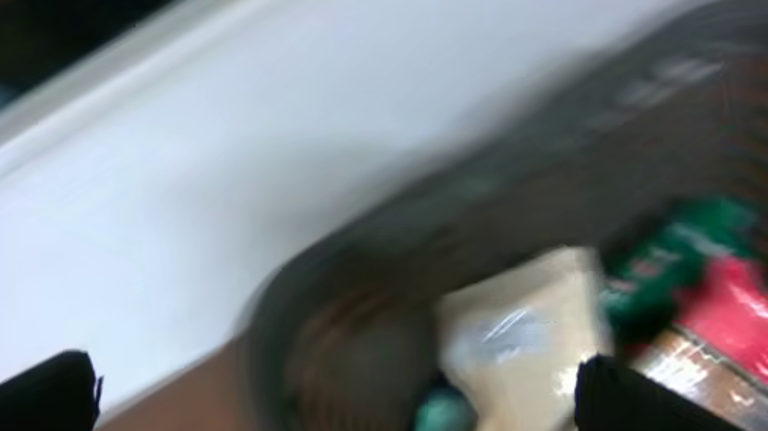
**Question:** How far does the arm still need to advance before the fingertips are even with the basket @ <684, 122>?
**Answer:** about 12.5 in

**Question:** Is the basket @ <684, 122> positioned to the left or right of the gripper in this frame?
**Answer:** right

